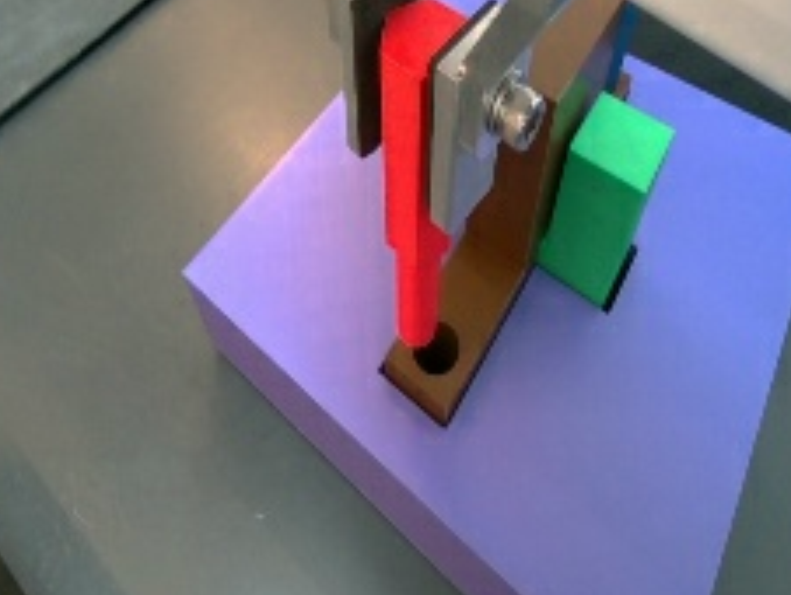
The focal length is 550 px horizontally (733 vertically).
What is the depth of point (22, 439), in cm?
27.6
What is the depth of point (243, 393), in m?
0.284
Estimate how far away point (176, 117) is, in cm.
38.0
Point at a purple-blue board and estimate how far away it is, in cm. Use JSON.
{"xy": [582, 491], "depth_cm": 20.1}
